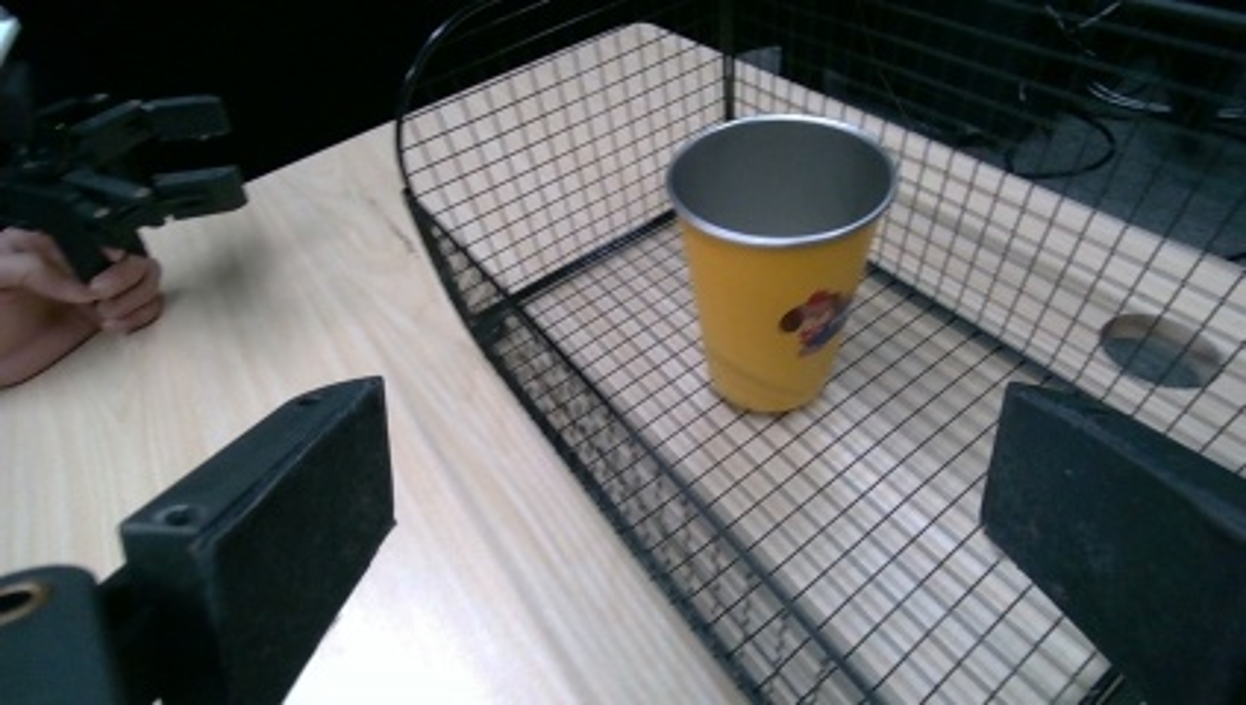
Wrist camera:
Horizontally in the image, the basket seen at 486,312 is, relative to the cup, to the left.
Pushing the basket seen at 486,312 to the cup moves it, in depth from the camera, closer
